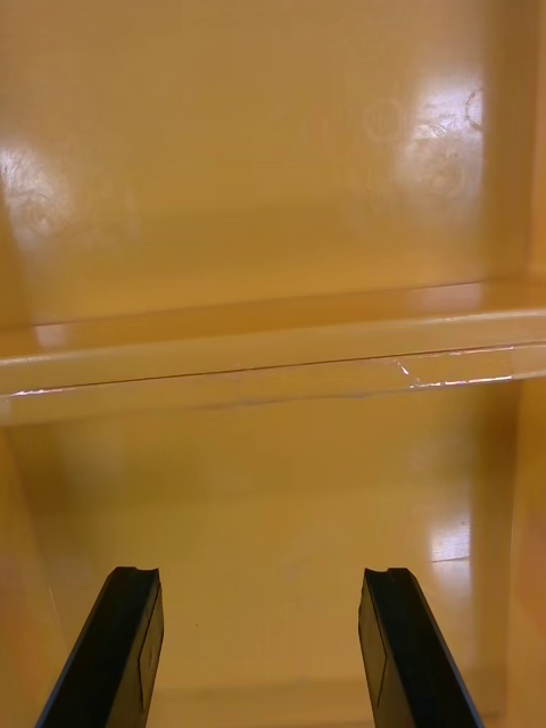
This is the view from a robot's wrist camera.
Of the point at (17, 611) and the point at (265, 76), the shallower in depth is the point at (265, 76).
Of the point at (51, 487) and the point at (245, 130), the shallower in depth is the point at (245, 130).
Of the point at (65, 98) and the point at (56, 453), the shallower in depth is the point at (65, 98).
The straight-line distance between the point at (265, 76) and the point at (245, 130) is 2.6 cm.
Taking depth into account, the point at (17, 611) and the point at (480, 491) are 29.0 cm apart.
Straight-line distance, the point at (51, 487) to the point at (65, 98): 21.6 cm.
